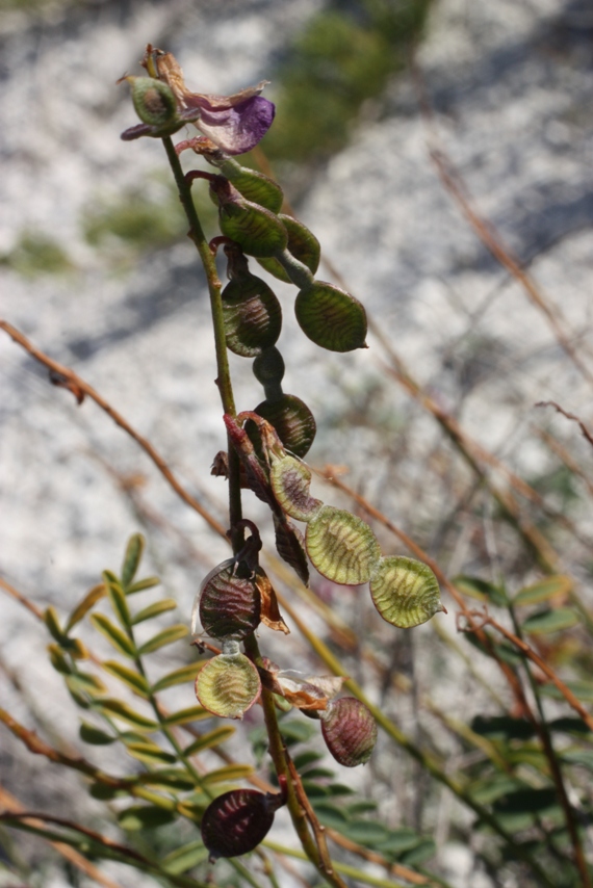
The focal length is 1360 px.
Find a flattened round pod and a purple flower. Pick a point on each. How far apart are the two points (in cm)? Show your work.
Flattened round pod: pixel (341, 546), depth: about 10.9 cm
Purple flower: pixel (209, 109), depth: about 11.2 cm
Gap in the image plane: about 3.7 cm
Depth gap = 11.2 - 10.9 = 0.3 cm
Total distance = sqrt(gap in the image plane^2 + depth gap^2) = sqrt(3.7^2 + 0.3^2) = 3.7 cm
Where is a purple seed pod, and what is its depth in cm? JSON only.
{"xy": [238, 821], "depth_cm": 11.6}
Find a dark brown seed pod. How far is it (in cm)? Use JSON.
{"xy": [229, 603], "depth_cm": 11.0}
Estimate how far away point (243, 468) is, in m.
0.111
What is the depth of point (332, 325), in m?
0.115
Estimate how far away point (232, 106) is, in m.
0.112
